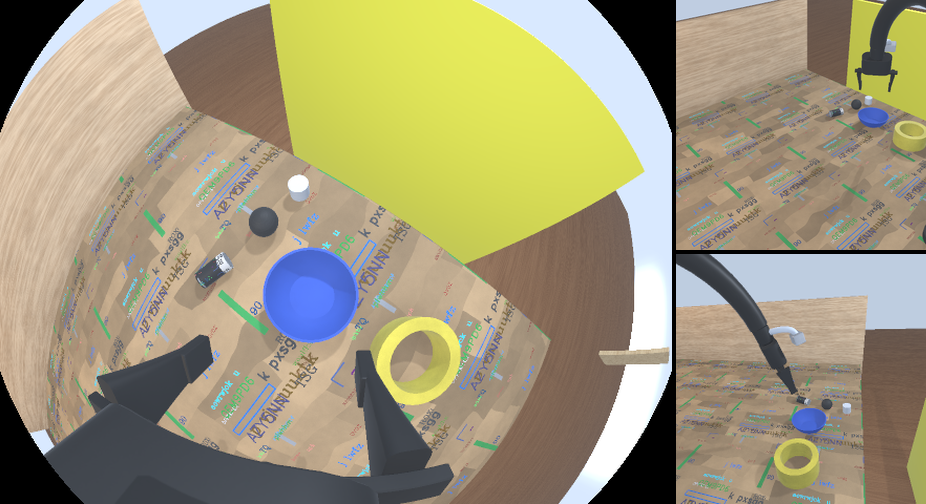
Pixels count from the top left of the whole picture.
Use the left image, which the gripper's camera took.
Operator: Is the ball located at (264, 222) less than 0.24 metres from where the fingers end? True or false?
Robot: True.
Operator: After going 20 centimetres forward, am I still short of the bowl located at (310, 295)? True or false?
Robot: False.
